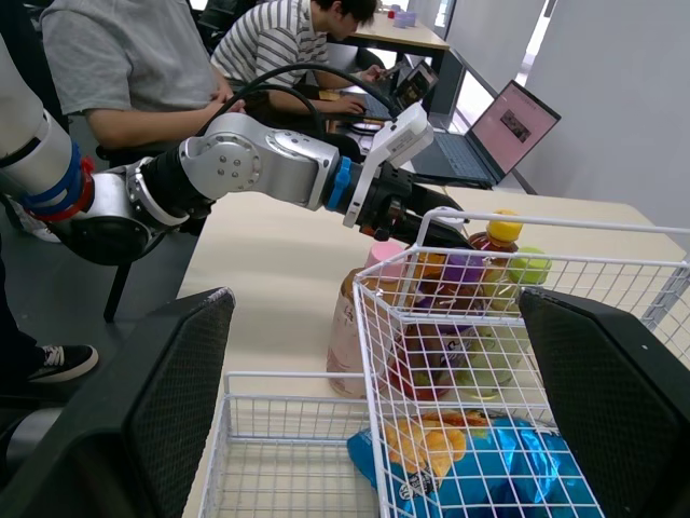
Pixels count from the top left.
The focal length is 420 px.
Figure out whether pixel x=120, y=17 or pixel x=557, y=338 is nearer the camera.
(a) pixel x=557, y=338 (b) pixel x=120, y=17
a
Estimate the camera's range to pixel x=177, y=381.
(a) 22 inches (b) 5 inches (c) 11 inches (d) 3 inches
d
Under 30 inches from the camera, pixel x=279, y=341?
(a) No (b) Yes
b
Hey, which is nearer the camera, pixel x=410, y=450 or pixel x=295, y=176?
(a) pixel x=295, y=176 (b) pixel x=410, y=450
b
Taking depth into account, what's the distance between pixel x=177, y=381 and pixel x=557, y=338?
(a) 1 inch (b) 3 inches
b
i need the depth for pixel x=441, y=343
(a) 13 inches (b) 27 inches (c) 6 inches
a
How far is it from pixel x=120, y=17 over to pixel x=441, y=343?
(a) 37 inches (b) 17 inches (c) 8 inches
a
How far is pixel x=279, y=341 from pixel x=410, y=450?
(a) 8 inches (b) 4 inches (c) 16 inches (d) 2 inches
a
